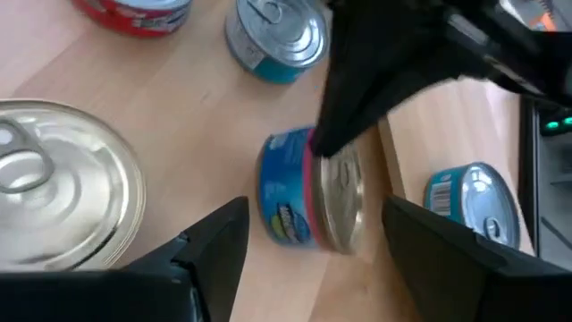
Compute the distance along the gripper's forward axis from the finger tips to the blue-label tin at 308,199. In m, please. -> 0.040
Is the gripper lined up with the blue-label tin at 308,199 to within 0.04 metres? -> Yes.
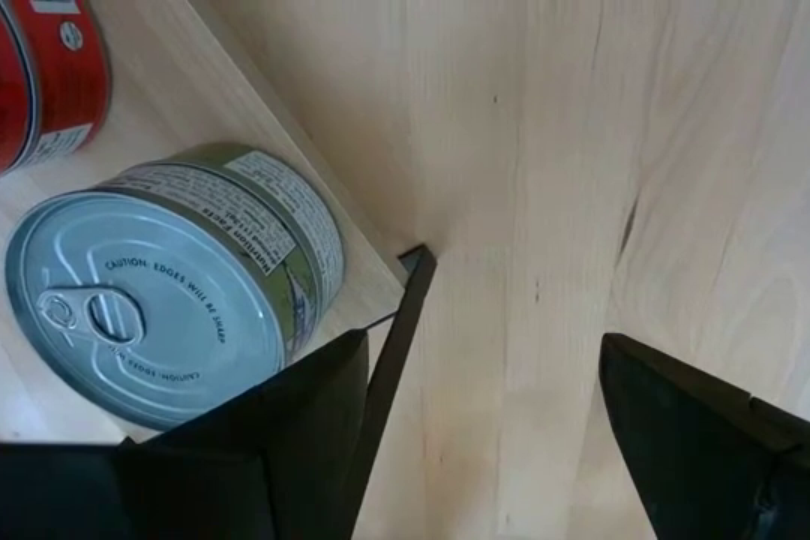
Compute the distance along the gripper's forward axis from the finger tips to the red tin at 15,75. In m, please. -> 0.052
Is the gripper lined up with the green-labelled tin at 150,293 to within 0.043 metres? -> No.
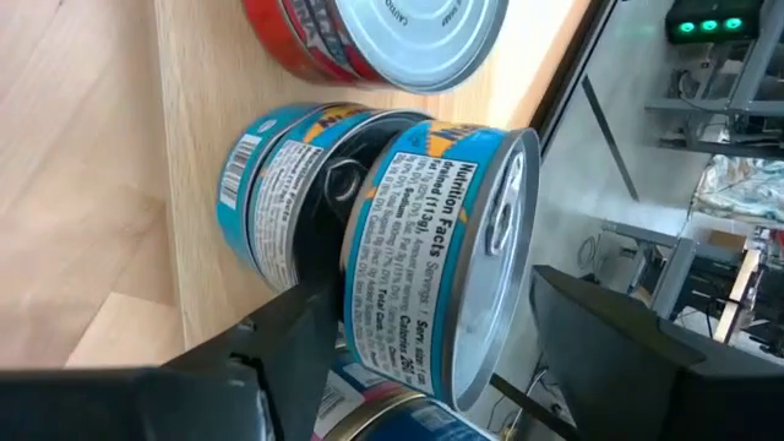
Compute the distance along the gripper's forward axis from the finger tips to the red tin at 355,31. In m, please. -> 0.035
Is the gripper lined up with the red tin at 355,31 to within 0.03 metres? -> No.
